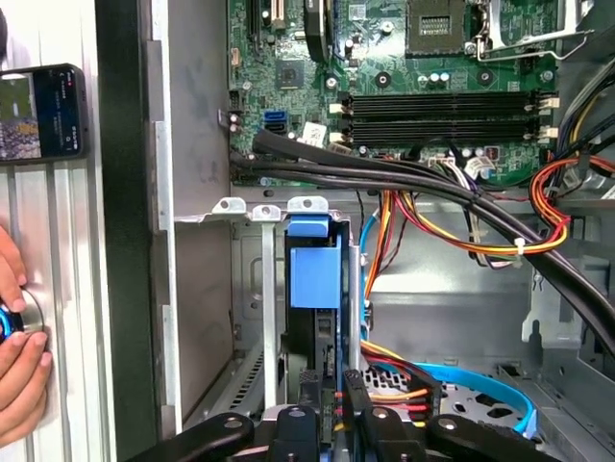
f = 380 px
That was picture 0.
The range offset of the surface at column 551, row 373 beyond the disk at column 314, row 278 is 5 in.
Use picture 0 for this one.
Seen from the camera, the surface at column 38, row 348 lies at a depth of 14 in.
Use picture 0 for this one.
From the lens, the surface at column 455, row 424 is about 4 in away.
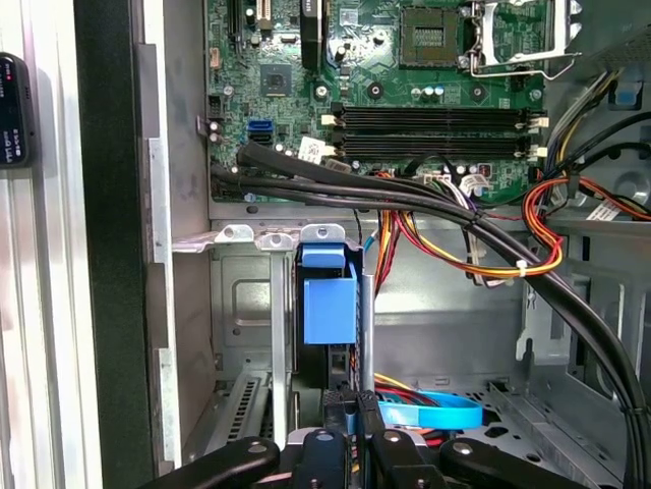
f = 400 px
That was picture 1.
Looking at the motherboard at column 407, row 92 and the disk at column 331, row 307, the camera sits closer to the disk.
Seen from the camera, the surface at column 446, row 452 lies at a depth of 4 in.
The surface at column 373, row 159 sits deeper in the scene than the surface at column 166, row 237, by 6 in.
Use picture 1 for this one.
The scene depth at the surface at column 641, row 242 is 8 in.
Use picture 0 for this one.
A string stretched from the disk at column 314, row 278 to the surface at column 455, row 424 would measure 3 in.
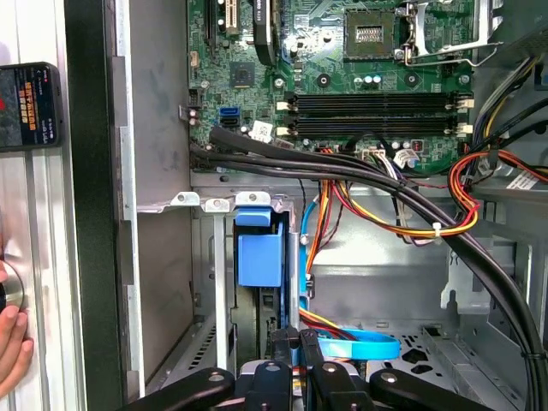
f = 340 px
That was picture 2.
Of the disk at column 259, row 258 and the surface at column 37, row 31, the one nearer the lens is the disk at column 259, row 258.
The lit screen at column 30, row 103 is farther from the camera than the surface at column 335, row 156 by 3 in.
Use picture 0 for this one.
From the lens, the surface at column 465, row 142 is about 11 in away.
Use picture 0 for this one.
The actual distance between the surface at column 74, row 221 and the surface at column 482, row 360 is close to 15 in.
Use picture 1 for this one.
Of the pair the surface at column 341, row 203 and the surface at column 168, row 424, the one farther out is the surface at column 341, row 203.
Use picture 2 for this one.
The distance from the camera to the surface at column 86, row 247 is 6 in.
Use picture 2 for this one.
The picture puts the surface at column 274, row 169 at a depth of 9 in.
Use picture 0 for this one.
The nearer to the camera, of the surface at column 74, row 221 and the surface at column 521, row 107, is the surface at column 521, row 107.
